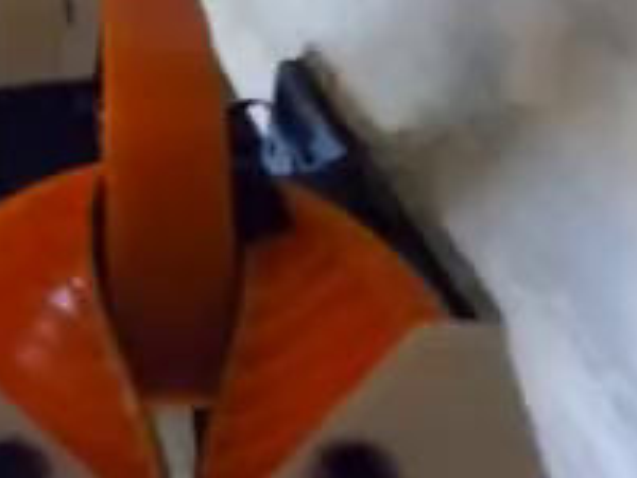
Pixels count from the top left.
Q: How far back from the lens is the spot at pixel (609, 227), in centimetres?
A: 38.7 cm.
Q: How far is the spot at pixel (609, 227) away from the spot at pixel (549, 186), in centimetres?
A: 3.2 cm.
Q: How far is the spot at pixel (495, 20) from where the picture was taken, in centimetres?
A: 43.2 cm.
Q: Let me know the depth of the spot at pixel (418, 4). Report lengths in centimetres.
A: 48.0 cm.
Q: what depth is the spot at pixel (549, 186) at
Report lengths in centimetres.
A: 41.3 cm.
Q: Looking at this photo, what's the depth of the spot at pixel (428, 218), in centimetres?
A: 49.0 cm.
